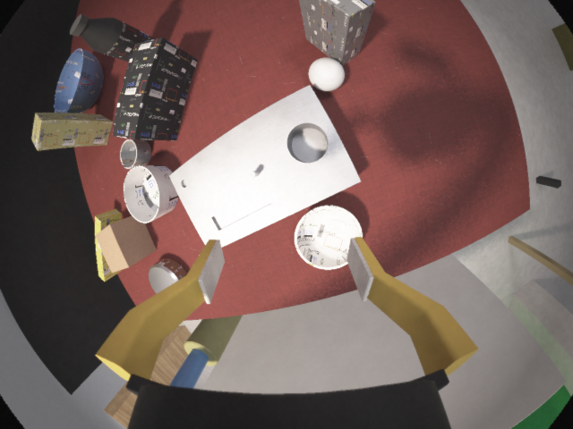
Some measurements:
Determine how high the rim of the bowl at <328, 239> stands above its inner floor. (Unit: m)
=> 0.028 metres
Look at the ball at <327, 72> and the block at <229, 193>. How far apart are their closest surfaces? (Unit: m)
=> 0.008 metres
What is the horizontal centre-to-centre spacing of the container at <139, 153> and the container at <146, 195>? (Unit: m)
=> 0.076 metres
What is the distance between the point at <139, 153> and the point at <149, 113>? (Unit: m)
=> 0.089 metres
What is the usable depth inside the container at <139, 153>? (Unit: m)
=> 0.034 metres
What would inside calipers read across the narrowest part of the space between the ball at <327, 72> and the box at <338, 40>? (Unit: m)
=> 0.007 metres
